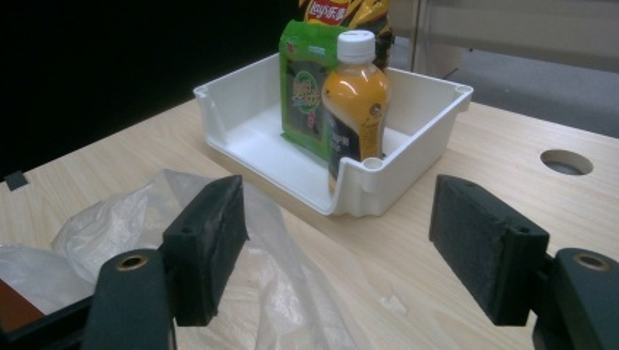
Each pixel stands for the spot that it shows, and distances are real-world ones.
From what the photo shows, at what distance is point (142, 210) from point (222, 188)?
208 millimetres

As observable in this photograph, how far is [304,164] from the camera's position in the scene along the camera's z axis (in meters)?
0.403

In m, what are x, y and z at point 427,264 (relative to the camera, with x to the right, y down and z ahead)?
(0.104, 0.079, 0.278)

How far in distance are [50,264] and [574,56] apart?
1.702 m

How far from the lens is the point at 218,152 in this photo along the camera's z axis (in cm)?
44.5

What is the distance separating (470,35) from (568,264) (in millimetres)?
1704

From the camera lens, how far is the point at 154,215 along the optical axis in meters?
0.256

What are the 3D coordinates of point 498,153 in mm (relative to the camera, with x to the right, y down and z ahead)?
(231, -26, 386)

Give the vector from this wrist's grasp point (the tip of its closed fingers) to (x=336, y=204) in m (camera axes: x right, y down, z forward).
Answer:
(0.017, 0.021, 0.182)

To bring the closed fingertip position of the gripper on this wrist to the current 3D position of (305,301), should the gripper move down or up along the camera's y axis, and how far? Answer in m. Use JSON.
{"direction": "down", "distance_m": 0.097}

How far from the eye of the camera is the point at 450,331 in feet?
0.765

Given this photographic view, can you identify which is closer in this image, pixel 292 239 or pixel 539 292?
pixel 539 292

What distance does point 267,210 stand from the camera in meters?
0.347

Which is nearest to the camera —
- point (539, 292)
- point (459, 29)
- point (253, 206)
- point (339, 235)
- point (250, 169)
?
point (539, 292)

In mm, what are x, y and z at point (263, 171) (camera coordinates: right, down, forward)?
(-51, -4, 361)

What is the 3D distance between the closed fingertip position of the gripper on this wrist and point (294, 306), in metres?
0.178

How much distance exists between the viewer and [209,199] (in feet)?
0.242

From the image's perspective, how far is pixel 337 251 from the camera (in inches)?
11.70

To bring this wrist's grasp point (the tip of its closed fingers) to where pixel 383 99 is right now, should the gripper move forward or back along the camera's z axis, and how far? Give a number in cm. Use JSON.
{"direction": "forward", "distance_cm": 15.4}

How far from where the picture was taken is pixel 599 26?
45.96 inches

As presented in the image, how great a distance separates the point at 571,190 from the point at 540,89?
6.158ft

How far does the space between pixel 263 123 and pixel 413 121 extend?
0.221 metres

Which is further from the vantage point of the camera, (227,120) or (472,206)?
(227,120)

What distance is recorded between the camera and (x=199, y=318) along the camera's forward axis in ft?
0.214

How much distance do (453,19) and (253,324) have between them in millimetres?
1654

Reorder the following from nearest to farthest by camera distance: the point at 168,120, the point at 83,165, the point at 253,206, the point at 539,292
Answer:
1. the point at 539,292
2. the point at 253,206
3. the point at 83,165
4. the point at 168,120

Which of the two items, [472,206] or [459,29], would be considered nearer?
[472,206]
